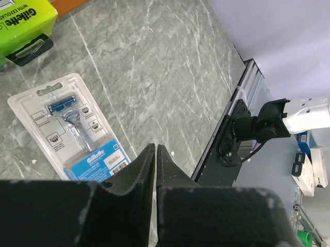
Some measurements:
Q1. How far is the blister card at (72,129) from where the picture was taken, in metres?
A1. 0.302 metres

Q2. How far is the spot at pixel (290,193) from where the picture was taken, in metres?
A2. 0.766 metres

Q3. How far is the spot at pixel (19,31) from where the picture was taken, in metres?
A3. 0.207 metres

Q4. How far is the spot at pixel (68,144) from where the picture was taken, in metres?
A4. 0.295 metres

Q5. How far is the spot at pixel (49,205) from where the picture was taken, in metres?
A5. 0.031 metres

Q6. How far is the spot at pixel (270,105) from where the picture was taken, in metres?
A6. 0.484 metres

